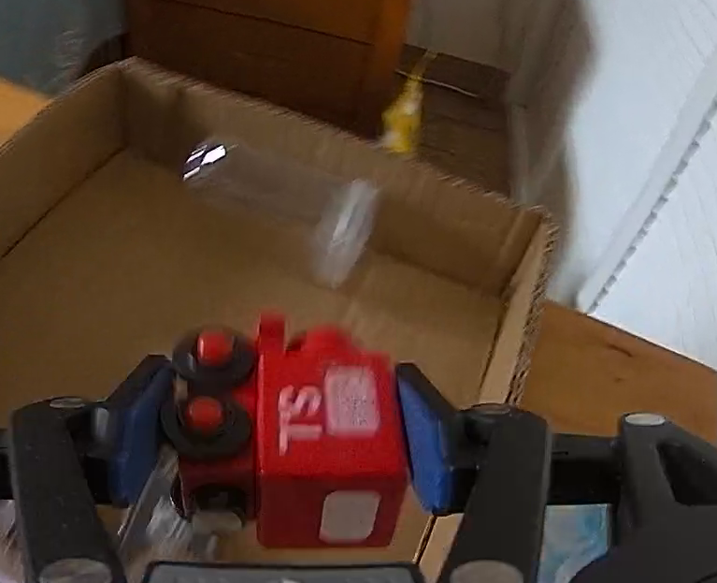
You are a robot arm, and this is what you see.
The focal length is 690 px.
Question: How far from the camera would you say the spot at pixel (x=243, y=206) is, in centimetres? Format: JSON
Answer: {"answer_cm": 35.3}

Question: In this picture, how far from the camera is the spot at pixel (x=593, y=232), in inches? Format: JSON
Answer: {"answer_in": 37.7}

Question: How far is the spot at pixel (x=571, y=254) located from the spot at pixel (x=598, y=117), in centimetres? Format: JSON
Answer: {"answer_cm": 22.2}

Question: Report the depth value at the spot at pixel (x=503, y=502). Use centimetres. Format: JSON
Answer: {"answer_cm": 7.4}

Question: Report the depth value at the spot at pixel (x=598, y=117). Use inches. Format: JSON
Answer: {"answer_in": 40.9}

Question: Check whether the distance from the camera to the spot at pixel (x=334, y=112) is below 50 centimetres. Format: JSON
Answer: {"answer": false}

